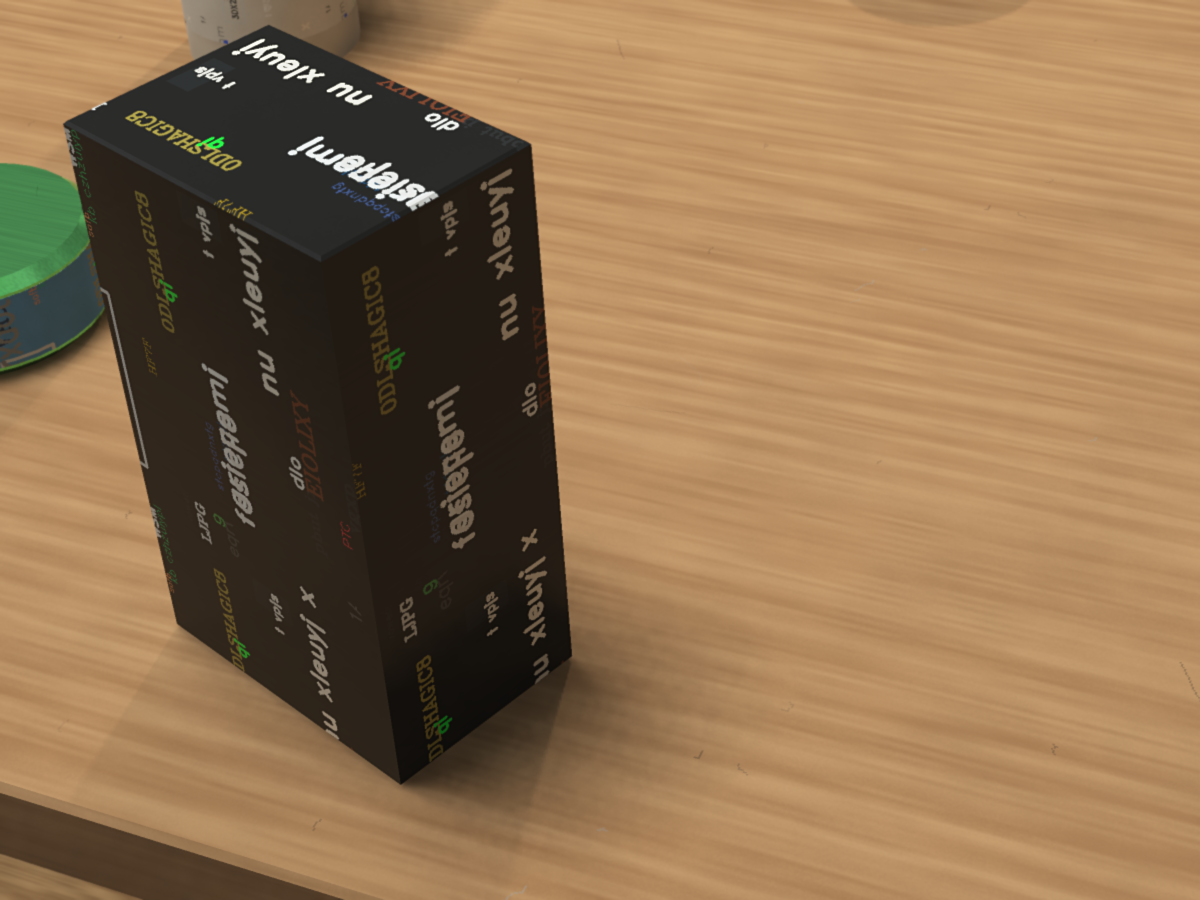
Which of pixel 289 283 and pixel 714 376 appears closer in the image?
pixel 289 283

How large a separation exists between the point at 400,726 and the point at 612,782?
0.056 metres

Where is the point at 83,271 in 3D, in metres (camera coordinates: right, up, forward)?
(-0.167, 0.058, 0.715)

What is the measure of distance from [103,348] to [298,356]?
0.251 m

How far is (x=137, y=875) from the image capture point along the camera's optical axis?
1.858 ft

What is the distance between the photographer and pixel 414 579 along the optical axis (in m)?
0.530

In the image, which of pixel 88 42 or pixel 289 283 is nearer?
pixel 289 283

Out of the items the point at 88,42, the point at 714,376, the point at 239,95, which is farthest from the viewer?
the point at 88,42

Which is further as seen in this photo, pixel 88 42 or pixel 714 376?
pixel 88 42

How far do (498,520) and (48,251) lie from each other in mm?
233

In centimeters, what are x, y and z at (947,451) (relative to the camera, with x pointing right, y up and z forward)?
(10.3, 0.0, 65.7)

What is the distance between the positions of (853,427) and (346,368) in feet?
0.749

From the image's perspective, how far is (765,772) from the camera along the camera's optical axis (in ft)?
1.833

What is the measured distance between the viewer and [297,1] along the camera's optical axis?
0.844 meters

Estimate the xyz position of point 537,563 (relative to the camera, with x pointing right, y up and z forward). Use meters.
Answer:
(-0.016, -0.029, 0.565)

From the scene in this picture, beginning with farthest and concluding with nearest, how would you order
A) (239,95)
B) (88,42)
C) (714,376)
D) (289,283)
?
(88,42) > (714,376) > (239,95) > (289,283)

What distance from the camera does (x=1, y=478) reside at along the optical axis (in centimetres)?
67.0

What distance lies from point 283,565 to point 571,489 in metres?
0.127

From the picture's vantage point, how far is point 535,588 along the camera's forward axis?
0.569m

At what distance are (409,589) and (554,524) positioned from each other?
0.163ft

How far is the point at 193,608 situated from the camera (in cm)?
59.9

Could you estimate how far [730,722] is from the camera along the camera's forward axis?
0.573 metres

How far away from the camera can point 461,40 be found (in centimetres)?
87.8
